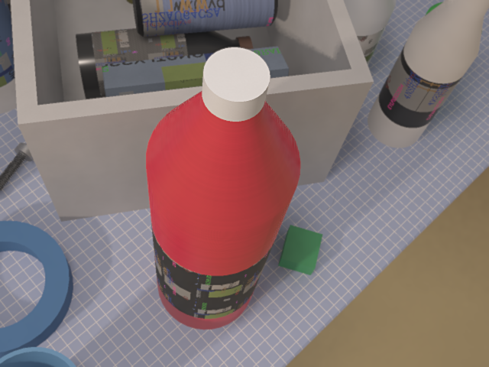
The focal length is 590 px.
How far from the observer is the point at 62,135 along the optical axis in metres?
0.424

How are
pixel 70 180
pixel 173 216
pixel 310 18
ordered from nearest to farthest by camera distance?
pixel 173 216
pixel 70 180
pixel 310 18

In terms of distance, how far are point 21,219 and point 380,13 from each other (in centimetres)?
38.0

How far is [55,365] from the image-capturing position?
0.434m

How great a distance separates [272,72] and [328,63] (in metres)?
0.055

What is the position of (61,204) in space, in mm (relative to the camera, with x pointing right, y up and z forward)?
(-162, -19, 520)

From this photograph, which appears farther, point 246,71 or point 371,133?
point 371,133

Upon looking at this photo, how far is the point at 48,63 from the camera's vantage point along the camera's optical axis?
0.515 metres

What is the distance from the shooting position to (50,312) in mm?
490

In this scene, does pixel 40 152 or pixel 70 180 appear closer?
pixel 40 152

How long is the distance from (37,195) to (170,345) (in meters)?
0.192

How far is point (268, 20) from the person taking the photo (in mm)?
569

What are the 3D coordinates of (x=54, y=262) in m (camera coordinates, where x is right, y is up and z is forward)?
(-0.164, -0.068, 0.509)

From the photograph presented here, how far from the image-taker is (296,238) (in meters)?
0.547

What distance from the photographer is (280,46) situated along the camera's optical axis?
633mm

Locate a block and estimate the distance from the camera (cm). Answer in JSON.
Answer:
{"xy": [300, 250], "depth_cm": 54.2}

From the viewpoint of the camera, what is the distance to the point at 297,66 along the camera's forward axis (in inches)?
23.02

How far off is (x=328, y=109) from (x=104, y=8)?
1.083 feet
